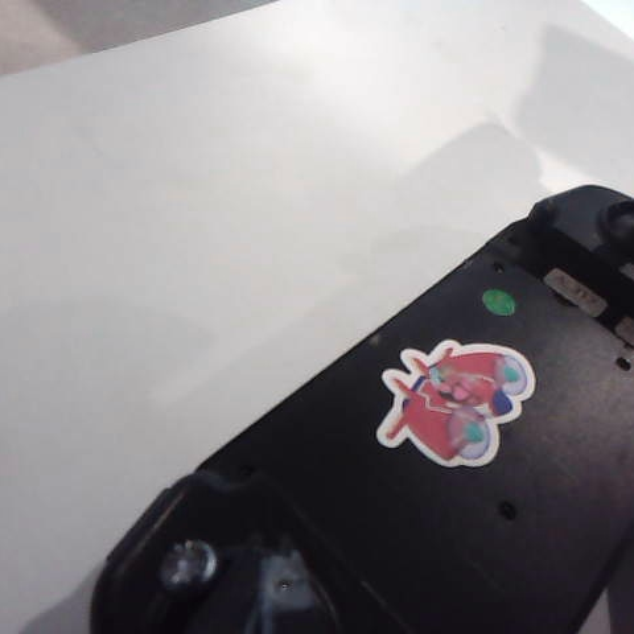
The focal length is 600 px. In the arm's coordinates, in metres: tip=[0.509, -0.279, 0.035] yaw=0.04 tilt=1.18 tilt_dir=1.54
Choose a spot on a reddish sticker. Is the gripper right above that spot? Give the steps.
Reddish sticker: pixel (456, 392)
Where the gripper would land: (238, 633)
Gap right in the image ≈ 0.049 m
Gap up in the image ≈ 0.054 m
Image right, in the arm's axes = (cos(yaw), sin(yaw)) = (cos(0.04), sin(0.04)) = (0.999, 0.040)
Image up, in the arm's axes = (-sin(yaw), cos(yaw)) = (-0.040, 0.999)
Move = gap right × image right + gap up × image up = 0.049 × (0.999, 0.040) + 0.054 × (-0.040, 0.999) = (0.047, 0.056) m
Goal = tip + move = (0.509, -0.279) + (0.047, 0.056) = (0.556, -0.223) m
Distance to move = √(0.047² + 0.056²) = 0.073 m
Lined up (within 0.02 m)? 0.073 ≥ 0.02, so no
